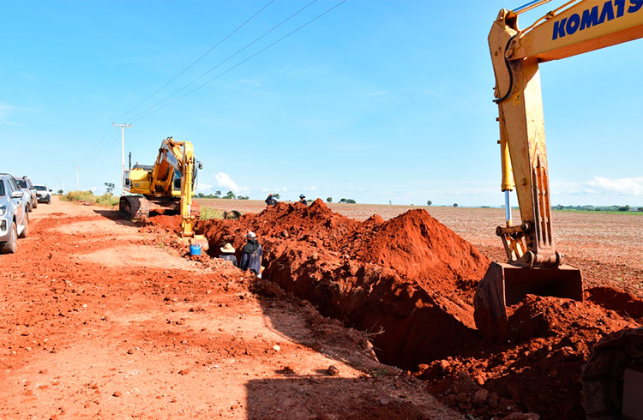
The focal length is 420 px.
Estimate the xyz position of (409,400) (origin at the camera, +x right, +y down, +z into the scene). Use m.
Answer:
(0.85, 1.85, 4.12)

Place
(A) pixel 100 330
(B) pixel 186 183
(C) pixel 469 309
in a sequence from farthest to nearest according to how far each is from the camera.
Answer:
1. (B) pixel 186 183
2. (C) pixel 469 309
3. (A) pixel 100 330

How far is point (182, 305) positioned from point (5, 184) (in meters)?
7.44

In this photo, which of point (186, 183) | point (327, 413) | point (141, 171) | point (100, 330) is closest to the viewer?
point (327, 413)

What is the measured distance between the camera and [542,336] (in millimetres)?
4766

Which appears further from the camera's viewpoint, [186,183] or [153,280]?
[186,183]

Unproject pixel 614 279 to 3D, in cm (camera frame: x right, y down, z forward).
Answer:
(738, 174, 1070)

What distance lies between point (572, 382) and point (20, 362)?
5763 mm

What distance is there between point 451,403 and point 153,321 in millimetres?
4447

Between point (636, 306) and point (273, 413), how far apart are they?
19.3 ft

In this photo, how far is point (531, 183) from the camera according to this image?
539cm

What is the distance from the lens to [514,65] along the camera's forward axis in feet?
18.4

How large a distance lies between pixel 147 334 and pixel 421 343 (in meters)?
3.93

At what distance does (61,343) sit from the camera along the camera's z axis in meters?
5.42

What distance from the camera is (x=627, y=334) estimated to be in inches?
106

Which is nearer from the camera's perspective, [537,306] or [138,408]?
[138,408]

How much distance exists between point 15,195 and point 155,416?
9828 mm

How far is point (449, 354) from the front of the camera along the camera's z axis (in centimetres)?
579

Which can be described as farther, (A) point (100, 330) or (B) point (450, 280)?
(B) point (450, 280)

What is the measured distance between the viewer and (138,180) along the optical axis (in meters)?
21.7

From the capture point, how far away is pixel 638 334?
2.62 m

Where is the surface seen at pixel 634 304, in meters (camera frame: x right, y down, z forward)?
(4.79, 1.45, 6.49)

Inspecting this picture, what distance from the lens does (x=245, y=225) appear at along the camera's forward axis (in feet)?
54.8
